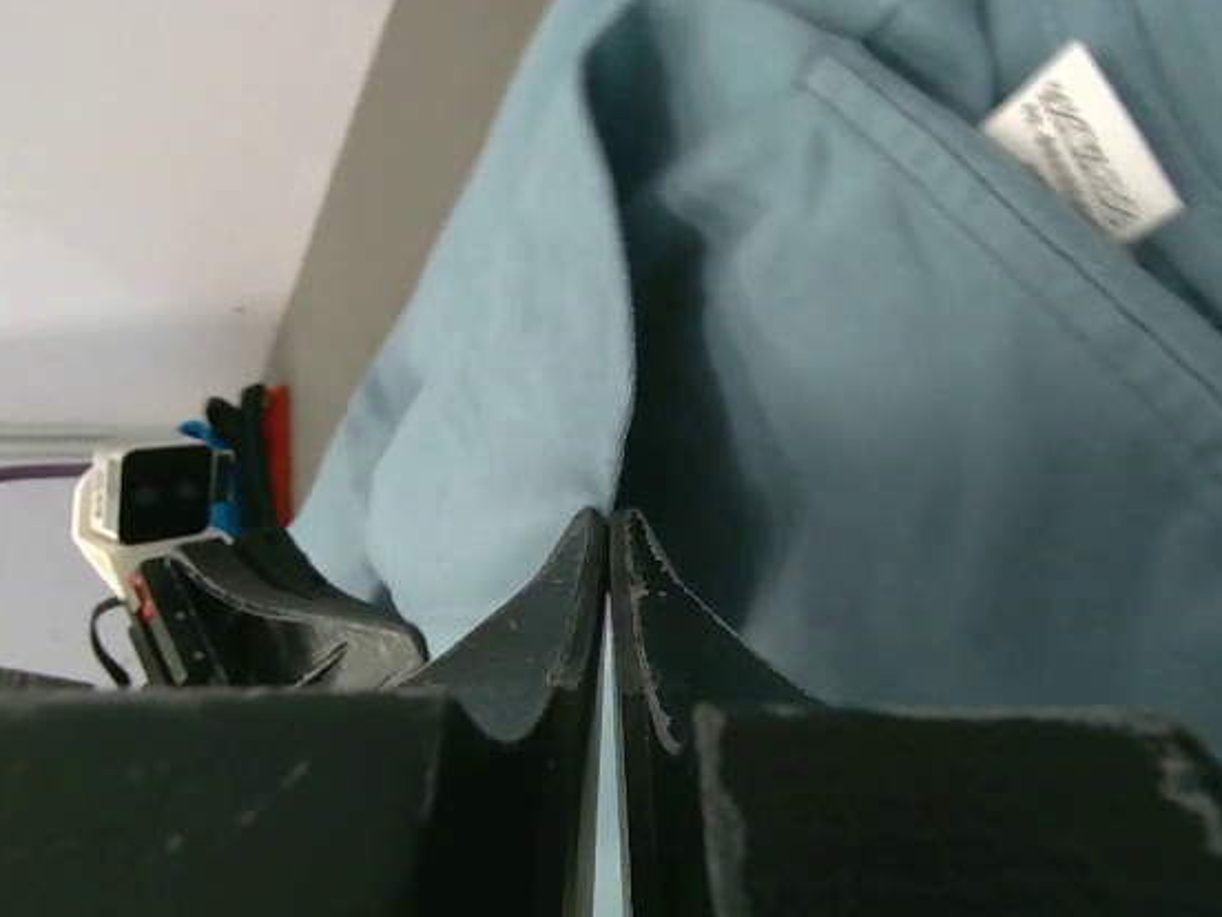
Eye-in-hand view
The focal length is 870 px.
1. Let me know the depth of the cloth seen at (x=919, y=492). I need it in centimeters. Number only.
12.3
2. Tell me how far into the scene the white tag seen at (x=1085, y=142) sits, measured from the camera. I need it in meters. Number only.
0.104
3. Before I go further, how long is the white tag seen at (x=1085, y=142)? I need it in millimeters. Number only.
25
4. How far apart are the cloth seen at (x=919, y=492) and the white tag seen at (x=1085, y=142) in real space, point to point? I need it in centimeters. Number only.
5.0
